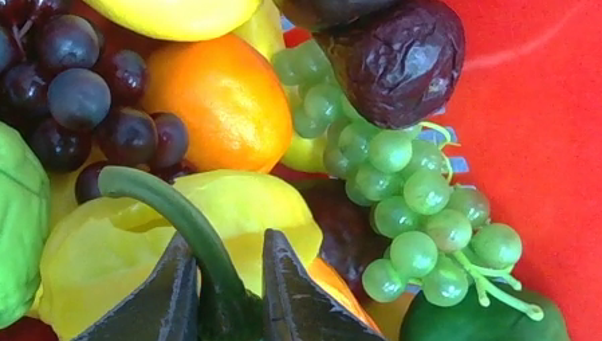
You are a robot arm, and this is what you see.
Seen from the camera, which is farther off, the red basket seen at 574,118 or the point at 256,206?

The red basket seen at 574,118

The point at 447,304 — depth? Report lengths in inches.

Around 9.6 in

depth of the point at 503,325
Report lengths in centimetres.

Around 24.2 cm

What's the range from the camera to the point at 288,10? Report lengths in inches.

Around 8.3 in

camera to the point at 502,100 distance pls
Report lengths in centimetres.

Around 24.0 cm

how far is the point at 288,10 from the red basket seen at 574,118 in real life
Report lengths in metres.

Around 0.112 m

